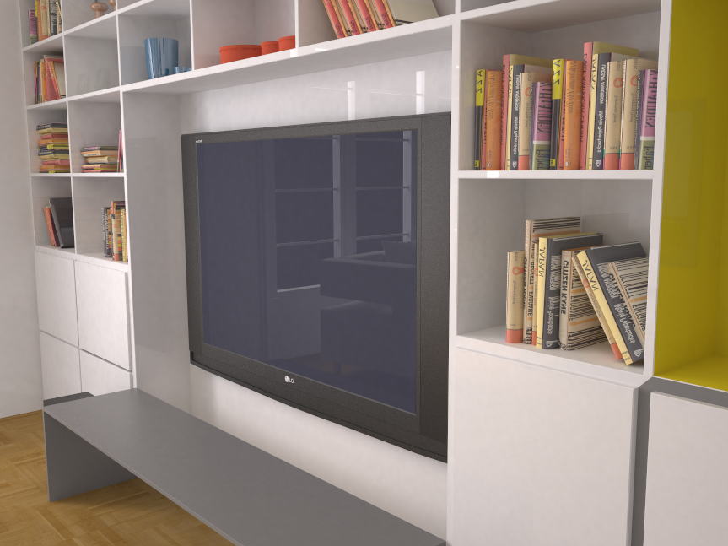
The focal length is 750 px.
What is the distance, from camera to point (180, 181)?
3.57 meters

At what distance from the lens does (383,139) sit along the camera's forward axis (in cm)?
239

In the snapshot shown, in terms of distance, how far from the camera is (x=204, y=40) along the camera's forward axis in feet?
9.40

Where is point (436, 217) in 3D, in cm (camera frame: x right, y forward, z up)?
(22, 225, 17)

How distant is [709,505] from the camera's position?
1479 mm

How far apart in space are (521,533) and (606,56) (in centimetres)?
113

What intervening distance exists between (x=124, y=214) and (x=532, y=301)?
236 cm

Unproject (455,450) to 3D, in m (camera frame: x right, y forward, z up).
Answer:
(0.24, 1.98, -0.47)

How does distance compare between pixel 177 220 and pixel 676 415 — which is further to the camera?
pixel 177 220

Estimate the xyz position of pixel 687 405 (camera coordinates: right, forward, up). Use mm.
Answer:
(642, 1493, -262)

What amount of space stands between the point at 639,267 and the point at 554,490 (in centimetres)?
56

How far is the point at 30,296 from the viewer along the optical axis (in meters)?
4.47

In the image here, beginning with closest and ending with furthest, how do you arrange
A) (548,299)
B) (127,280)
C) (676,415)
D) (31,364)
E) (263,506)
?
1. (676,415)
2. (548,299)
3. (263,506)
4. (127,280)
5. (31,364)

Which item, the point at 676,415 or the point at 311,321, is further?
the point at 311,321

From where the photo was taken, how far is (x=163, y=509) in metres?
3.22

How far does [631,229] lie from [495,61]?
0.55 meters

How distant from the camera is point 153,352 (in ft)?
11.7

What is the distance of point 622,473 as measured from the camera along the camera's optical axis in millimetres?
1616

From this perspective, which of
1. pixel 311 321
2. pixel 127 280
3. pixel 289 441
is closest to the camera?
pixel 311 321

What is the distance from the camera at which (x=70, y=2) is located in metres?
3.81

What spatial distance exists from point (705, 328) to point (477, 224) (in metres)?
0.60

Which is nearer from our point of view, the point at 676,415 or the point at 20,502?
the point at 676,415

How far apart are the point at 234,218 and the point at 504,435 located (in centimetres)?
166
